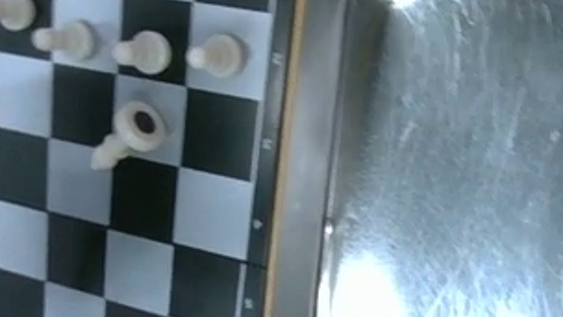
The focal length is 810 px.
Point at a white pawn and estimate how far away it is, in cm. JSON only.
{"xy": [145, 50], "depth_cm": 30.5}
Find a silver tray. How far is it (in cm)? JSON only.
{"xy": [482, 86], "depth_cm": 28.4}
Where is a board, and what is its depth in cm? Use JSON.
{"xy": [106, 262], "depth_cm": 34.5}
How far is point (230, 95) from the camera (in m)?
0.30
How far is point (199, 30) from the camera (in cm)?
30.2
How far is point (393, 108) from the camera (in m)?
0.30
